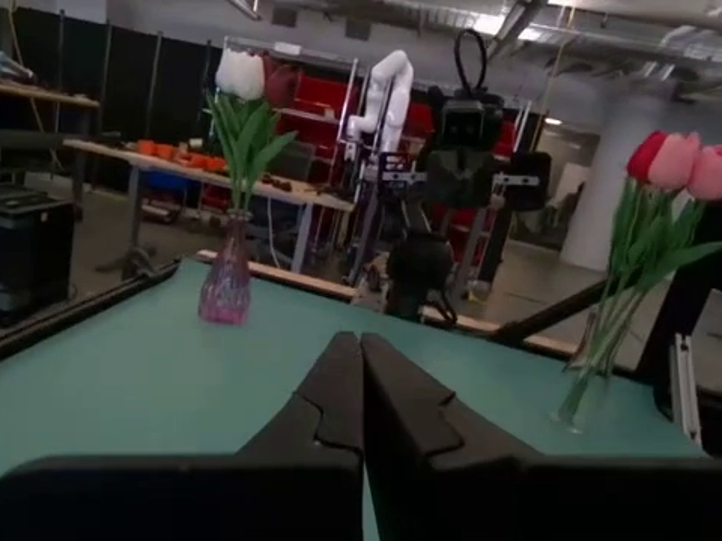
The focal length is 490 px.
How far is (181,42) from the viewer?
458.1cm

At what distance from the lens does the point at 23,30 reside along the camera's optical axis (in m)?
4.39

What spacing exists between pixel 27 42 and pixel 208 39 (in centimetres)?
172.7

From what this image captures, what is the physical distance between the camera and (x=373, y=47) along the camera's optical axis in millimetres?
4709

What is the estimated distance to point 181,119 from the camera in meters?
4.63

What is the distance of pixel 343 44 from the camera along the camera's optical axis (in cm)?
470.4

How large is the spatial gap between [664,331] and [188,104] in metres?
4.75

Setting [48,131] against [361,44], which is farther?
[361,44]

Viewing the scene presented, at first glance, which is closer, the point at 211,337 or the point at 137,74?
the point at 211,337

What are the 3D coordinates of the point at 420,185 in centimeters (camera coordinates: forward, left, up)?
(57.4, -6.7, 9.8)

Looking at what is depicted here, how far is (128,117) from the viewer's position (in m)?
4.62

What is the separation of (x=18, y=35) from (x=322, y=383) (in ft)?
19.22

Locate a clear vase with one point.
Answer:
[579, 397]

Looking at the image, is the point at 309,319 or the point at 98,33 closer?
the point at 309,319

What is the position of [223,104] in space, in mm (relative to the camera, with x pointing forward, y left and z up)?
(552, 160, 192)

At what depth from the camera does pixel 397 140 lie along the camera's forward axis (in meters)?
2.73

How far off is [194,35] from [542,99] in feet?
11.44

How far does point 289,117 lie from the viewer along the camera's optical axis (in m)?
4.08
